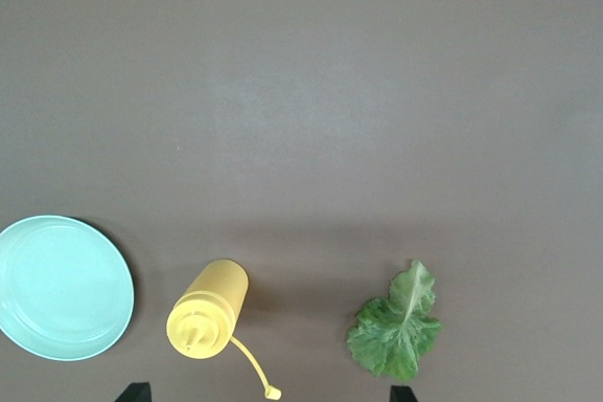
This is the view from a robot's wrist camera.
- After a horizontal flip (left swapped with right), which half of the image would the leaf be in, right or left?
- left
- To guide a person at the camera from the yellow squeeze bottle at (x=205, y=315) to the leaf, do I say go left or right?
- right
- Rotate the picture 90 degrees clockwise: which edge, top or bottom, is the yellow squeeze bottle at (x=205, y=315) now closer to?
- top
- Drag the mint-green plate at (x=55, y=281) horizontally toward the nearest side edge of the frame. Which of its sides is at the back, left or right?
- right
